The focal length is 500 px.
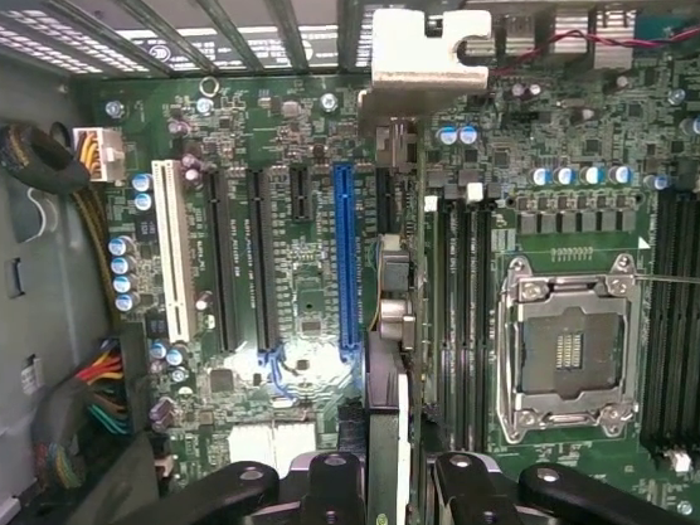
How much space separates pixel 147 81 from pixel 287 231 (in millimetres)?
95

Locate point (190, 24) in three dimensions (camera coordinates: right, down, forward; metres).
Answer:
(-0.051, -0.077, 0.161)

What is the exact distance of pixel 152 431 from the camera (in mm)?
252

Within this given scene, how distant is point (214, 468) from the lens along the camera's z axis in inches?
10.39

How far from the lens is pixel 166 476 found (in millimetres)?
262

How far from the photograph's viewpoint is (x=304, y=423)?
25.7 cm

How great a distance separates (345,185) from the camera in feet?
0.77

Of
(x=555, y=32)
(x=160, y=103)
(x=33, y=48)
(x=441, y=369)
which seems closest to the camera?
(x=33, y=48)

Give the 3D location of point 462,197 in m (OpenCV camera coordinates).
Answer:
(0.053, -0.031, 0.233)

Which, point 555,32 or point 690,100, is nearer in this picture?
point 555,32

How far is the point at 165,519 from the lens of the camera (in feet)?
0.27

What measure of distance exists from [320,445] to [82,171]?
0.17m

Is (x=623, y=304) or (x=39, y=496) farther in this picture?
(x=623, y=304)

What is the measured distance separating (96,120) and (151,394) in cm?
13.6

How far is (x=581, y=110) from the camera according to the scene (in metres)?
0.24

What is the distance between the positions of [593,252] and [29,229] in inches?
10.08

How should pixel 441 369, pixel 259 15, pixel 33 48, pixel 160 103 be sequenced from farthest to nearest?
pixel 441 369
pixel 160 103
pixel 33 48
pixel 259 15

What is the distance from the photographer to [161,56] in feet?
0.65

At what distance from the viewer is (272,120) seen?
0.24m

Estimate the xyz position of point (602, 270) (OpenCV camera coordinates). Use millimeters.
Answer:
(130, 4, 251)

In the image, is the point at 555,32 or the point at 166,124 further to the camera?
the point at 166,124

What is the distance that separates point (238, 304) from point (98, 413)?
77mm

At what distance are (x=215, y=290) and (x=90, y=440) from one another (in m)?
0.08
